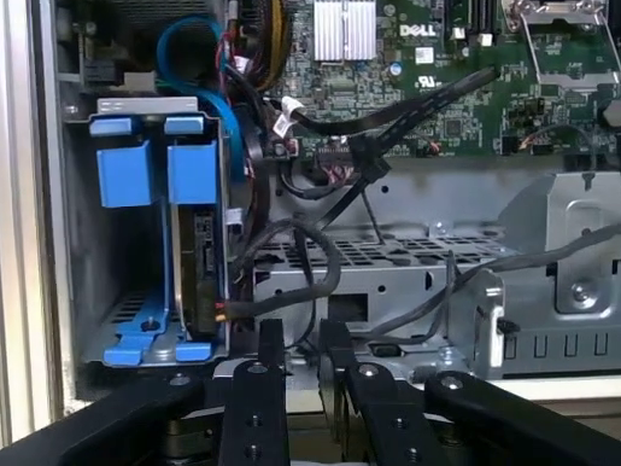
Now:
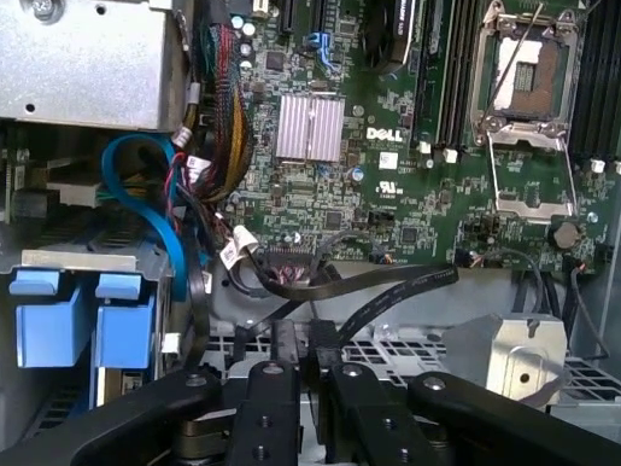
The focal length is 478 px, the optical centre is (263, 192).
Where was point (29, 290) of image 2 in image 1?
[107, 130]
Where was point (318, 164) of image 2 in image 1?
[356, 64]
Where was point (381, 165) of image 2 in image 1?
[418, 61]
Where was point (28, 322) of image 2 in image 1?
[107, 166]
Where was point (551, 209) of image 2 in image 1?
[596, 78]
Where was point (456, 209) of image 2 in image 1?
[498, 97]
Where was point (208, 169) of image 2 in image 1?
[253, 60]
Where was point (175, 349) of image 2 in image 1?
[238, 222]
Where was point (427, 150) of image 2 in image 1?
[461, 35]
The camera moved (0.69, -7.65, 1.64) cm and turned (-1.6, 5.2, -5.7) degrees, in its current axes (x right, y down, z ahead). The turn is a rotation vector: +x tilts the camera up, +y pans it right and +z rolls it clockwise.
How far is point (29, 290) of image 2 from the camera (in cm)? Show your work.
Same point in image 1: (107, 130)
Lens distortion: small
Corrected for the turn = (107, 130) rotated by (1.6, -5.2, 5.7) degrees = (65, 96)
Shift in y = 96 − 290 = -194 px
Pixels from centre = 96 − 192 = -96 px
Depth = (focal length × move down − pixels from centre × move ahead) ÷ shift = (478 × (-7.65) − (-96) × 1.64) ÷ (-194) = (-3656.7 − (-157.44)) ÷ (-194) = -3499.26 ÷ (-194) = 18.0 cm
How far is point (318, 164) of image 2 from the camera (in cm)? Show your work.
Same point in image 1: (356, 64)
Lens distortion: small
Corrected for the turn = (356, 64) rotated by (1.6, -5.2, 5.7) degrees = (325, 59)
Shift in y = 59 − 164 = -105 px
Pixels from centre = 59 − 192 = -133 px
Depth = (focal length × move down − pixels from centre × move ahead) ÷ shift = (478 × (-7.65) − (-133) × 1.64) ÷ (-105) = (-3656.7 − (-218.12)) ÷ (-105) = -3438.58 ÷ (-105) = 32.7 cm
